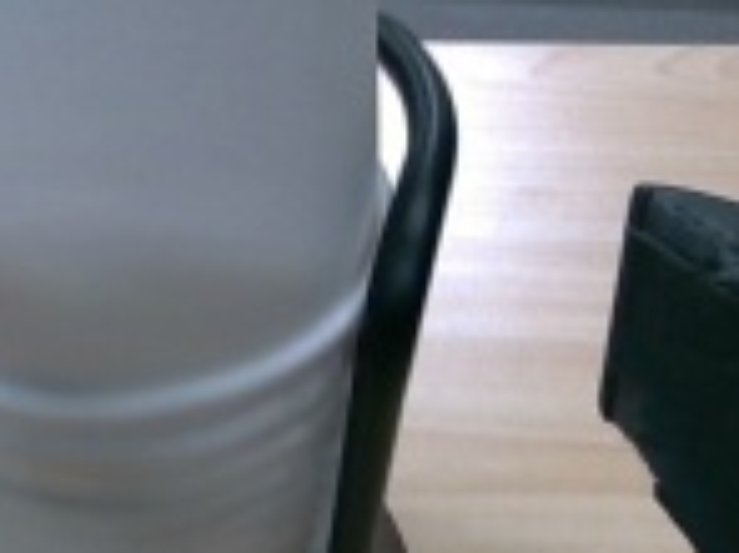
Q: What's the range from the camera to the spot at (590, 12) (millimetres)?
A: Looks like 1719 mm.
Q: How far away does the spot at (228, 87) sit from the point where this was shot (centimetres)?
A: I'd estimate 11 cm.
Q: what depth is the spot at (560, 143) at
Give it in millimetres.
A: The camera is 363 mm from the spot at (560, 143).
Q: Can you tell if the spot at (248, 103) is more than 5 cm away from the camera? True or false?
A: True.
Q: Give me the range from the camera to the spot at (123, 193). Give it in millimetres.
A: Estimated at 109 mm.
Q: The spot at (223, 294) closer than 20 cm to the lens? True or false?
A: True.
